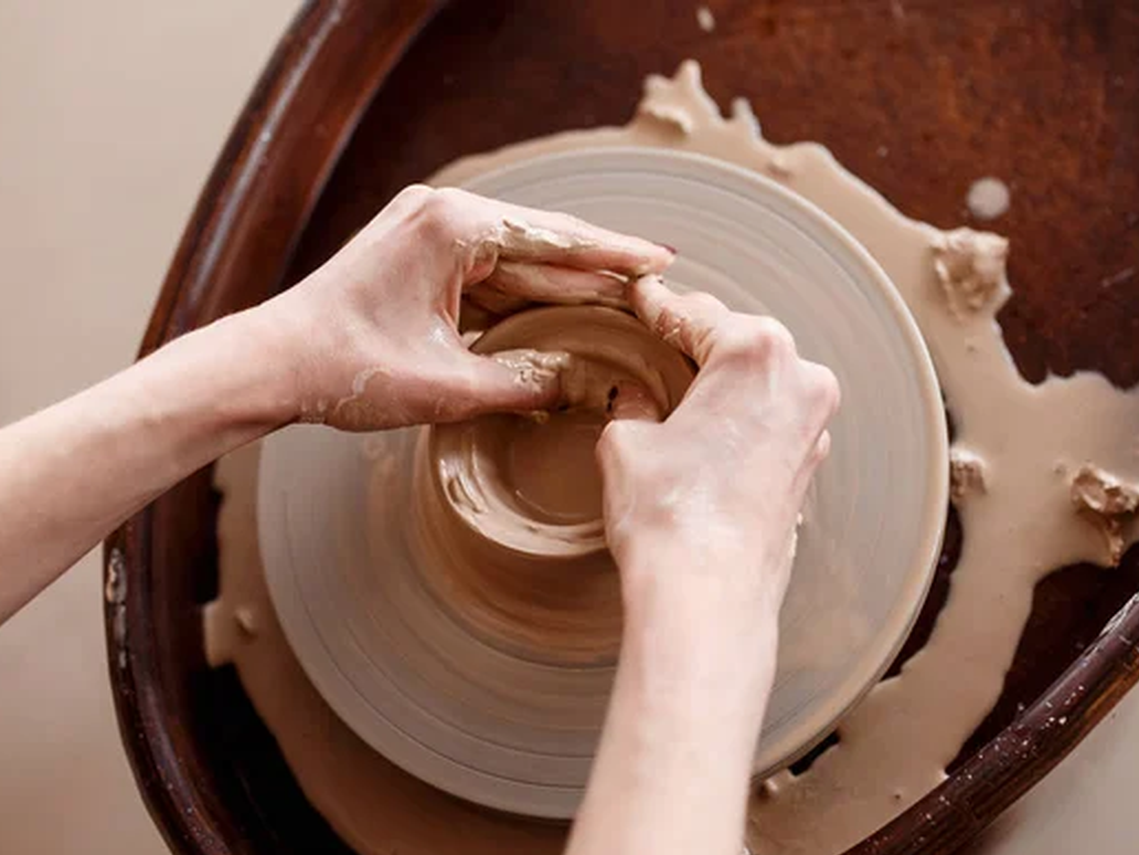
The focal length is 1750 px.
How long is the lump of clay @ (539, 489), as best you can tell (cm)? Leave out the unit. 15.1
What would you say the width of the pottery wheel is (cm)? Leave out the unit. 30.9
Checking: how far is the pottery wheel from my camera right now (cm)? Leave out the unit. 75.7
